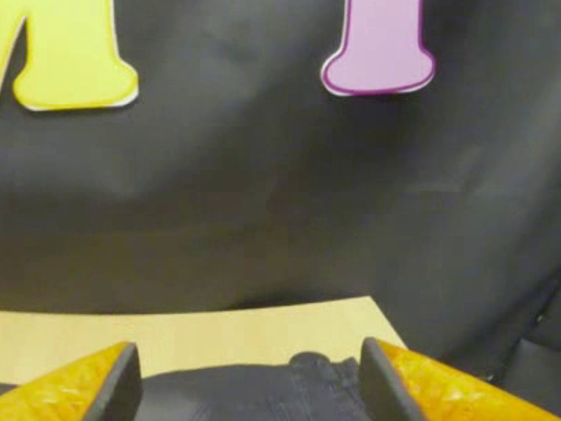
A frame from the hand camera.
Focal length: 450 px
The z-distance from the camera to the point at x=442, y=80 is 0.49 metres.
In this image, the depth of the point at x=482, y=25 is roughly 0.47 metres.
Of the point at x=277, y=3 and the point at x=115, y=215, the one in front from the camera's view is the point at x=277, y=3.
The picture puts the point at x=445, y=129 at a depth of 0.51 metres.
The camera depth at the point at x=158, y=307 is 0.55 metres.
The depth of the point at x=446, y=243 is 0.59 metres.
The distance of the point at x=158, y=307 from the point at x=442, y=80 is about 0.48 metres.
